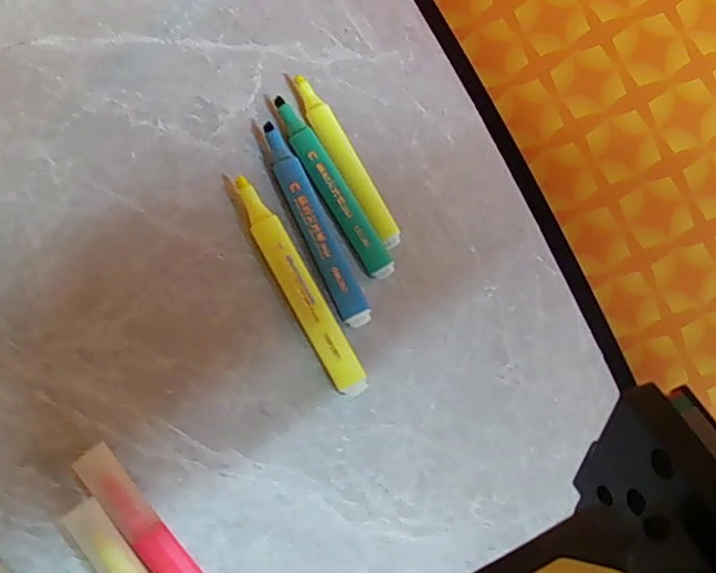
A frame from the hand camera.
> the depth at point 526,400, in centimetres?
53.0 centimetres
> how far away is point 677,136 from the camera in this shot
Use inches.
26.7 inches
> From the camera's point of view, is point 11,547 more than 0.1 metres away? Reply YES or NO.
YES
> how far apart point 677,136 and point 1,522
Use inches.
26.6 inches
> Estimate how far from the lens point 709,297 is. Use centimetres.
70.6 centimetres
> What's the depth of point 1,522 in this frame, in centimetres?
21.3 centimetres
